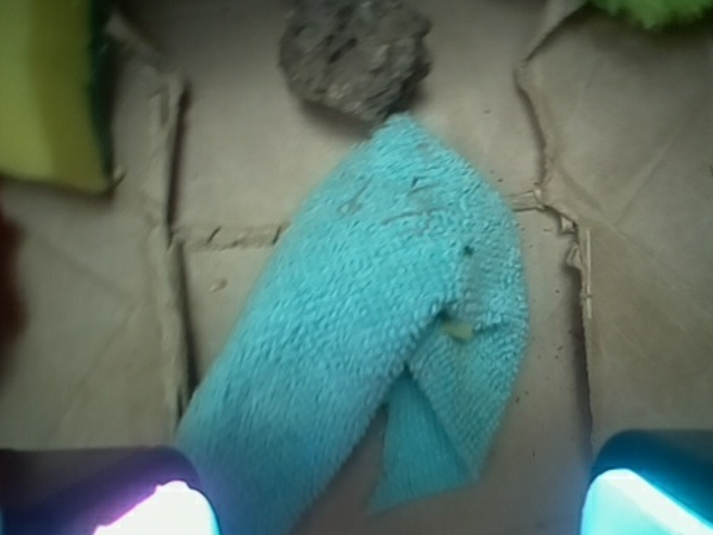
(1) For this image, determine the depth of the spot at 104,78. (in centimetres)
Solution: 12.8 centimetres
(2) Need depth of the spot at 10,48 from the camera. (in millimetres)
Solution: 101 millimetres
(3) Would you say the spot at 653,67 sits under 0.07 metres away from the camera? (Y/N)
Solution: N
